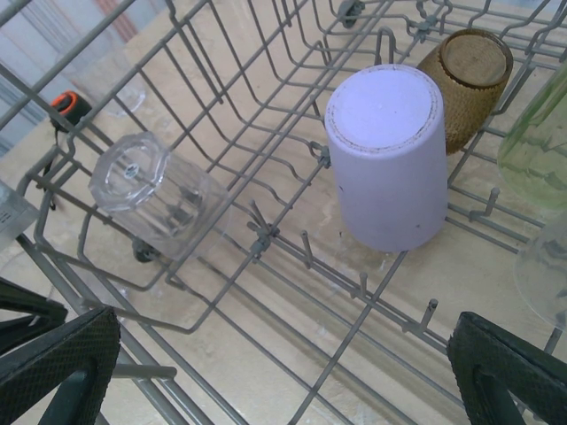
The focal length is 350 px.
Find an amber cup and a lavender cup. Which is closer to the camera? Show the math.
Amber cup: at (465, 75), depth: about 23.1 cm
Lavender cup: at (387, 159), depth: about 17.5 cm
Depths: 17.5 < 23.1
Closer: lavender cup
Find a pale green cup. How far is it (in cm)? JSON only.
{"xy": [540, 133], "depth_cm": 21.6}
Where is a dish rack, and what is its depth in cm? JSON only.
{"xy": [266, 235], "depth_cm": 30.9}
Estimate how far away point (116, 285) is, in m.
0.37
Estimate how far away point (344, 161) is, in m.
0.19
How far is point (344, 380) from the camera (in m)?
0.28
